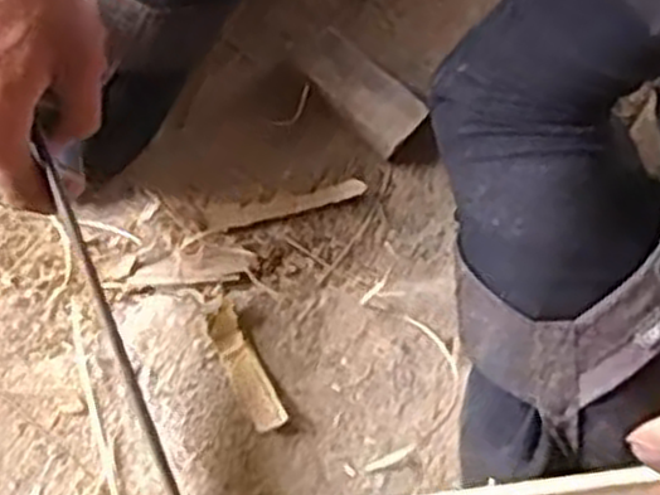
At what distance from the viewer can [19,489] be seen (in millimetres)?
404

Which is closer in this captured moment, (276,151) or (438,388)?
(438,388)

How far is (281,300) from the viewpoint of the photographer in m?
0.473

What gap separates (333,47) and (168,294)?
0.546 ft

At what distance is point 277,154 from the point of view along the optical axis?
0.518 m

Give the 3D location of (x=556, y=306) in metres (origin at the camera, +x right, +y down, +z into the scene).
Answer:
(0.089, 0.023, 0.417)

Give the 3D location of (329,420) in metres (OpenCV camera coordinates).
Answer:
(-0.003, 0.077, 0.445)

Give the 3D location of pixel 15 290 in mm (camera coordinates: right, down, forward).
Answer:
(-155, 21, 457)

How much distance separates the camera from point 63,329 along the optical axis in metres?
0.445

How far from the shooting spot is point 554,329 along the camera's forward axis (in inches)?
16.24

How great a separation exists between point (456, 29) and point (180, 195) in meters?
0.194

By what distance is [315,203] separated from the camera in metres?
0.510

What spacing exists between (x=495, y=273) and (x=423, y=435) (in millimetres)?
82

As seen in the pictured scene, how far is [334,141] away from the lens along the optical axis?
0.526m

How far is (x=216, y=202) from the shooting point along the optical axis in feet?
1.643

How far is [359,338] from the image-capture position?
0.463 meters

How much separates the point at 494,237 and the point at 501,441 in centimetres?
8.5

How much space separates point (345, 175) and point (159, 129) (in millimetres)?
103

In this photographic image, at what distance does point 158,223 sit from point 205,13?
11.0cm
